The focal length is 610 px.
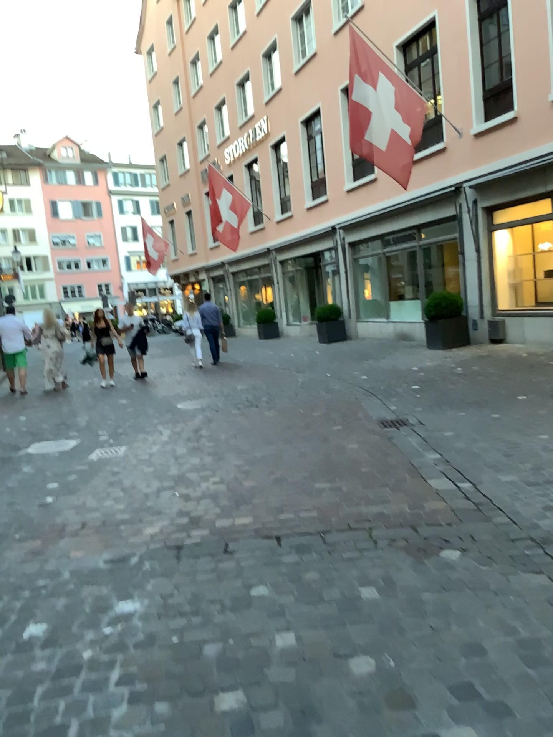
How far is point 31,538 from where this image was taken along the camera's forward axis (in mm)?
3729

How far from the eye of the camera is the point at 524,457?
14.3 feet

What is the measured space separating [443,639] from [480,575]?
577 mm

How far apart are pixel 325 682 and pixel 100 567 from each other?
1.56 meters

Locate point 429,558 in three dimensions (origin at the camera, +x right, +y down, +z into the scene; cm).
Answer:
(73, 94, 292)

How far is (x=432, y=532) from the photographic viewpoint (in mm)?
3229

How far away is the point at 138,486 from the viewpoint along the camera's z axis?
15.2 ft

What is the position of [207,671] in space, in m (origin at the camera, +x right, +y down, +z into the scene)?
(-0.24, 1.08, 2.14)

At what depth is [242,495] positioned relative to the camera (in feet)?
13.6

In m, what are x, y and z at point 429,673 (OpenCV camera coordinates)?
(0.51, 1.03, 2.02)

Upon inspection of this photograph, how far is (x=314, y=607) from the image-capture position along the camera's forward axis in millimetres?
2520

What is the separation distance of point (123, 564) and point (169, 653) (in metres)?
0.98

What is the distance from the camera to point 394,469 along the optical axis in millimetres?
4406

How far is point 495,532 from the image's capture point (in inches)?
125

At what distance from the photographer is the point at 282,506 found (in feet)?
12.6

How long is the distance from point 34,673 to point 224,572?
0.95 metres
